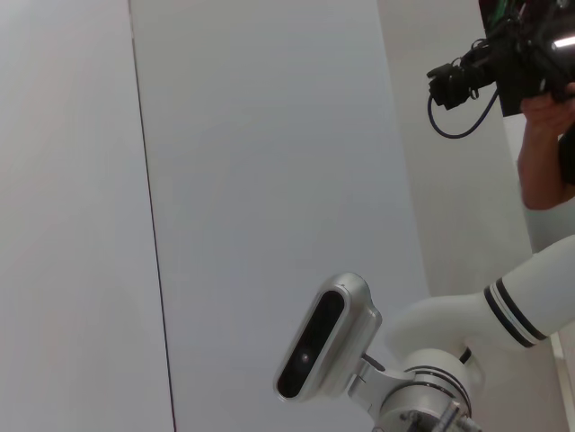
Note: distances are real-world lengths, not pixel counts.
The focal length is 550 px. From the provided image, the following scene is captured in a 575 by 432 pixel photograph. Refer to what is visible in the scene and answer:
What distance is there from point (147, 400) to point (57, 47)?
0.465 metres

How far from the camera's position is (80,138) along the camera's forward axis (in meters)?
0.682

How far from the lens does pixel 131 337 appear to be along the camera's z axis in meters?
0.721

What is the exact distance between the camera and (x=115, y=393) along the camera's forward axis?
2.167ft

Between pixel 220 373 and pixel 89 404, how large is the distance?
0.223m

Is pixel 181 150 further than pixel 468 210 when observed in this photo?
No

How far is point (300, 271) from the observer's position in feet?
2.614

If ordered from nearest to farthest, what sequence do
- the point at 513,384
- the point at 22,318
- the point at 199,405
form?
the point at 22,318 < the point at 199,405 < the point at 513,384

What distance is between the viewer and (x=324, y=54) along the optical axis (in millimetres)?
842

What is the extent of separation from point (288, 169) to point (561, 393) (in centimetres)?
121.8

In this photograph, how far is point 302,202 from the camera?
81.2 cm

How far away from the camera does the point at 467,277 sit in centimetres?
168.9

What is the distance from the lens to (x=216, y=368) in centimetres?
79.2

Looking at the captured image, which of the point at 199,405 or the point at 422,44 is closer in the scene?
the point at 199,405

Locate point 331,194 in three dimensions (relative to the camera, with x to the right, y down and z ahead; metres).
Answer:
(0.075, -0.035, 0.809)

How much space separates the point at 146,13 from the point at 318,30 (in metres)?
0.280

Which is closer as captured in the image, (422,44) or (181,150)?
(181,150)

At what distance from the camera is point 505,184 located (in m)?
1.720

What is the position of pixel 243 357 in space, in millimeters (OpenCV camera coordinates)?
(-55, 200, 789)

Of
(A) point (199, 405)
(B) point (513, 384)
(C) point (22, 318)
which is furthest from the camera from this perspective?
(B) point (513, 384)

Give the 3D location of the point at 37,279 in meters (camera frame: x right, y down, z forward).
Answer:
(-0.244, 0.061, 0.553)

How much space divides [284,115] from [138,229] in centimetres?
27.6

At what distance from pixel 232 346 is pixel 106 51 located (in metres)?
0.462
